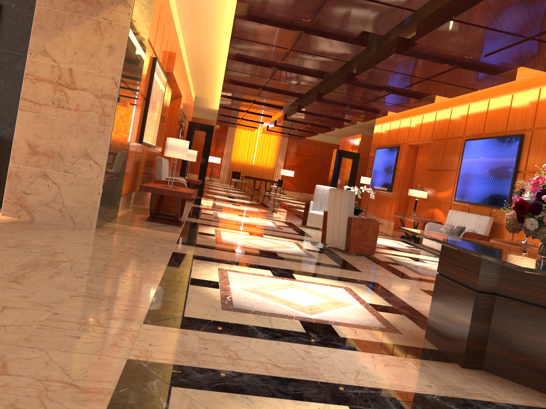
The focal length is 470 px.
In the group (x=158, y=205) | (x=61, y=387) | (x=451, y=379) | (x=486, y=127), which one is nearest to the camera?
(x=61, y=387)

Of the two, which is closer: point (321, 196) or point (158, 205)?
point (158, 205)

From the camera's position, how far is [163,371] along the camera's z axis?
2.18 meters

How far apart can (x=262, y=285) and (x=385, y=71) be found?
5948 millimetres

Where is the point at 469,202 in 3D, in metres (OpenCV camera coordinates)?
(4.25, 0.37, 10.23)

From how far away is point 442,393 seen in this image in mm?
2503

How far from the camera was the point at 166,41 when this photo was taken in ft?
29.7

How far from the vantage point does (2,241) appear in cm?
413

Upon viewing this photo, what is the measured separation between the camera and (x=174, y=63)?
32.3 feet

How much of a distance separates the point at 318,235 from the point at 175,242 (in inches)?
162

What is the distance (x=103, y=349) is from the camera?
230cm

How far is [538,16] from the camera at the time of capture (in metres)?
5.33

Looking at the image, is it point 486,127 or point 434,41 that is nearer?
point 434,41

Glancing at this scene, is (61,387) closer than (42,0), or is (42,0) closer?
(61,387)

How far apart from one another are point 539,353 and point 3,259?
12.2 ft

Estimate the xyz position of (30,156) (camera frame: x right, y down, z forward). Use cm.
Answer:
(-274, -33, 534)

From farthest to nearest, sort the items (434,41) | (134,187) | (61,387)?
(134,187)
(434,41)
(61,387)

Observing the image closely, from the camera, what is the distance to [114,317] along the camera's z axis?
9.05 feet

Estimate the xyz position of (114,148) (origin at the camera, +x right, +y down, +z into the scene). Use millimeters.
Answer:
(-1921, -452, 5720)

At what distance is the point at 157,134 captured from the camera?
9734mm

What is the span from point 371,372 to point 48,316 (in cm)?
181

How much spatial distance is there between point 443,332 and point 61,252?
125 inches

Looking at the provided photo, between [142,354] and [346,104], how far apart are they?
1194 centimetres
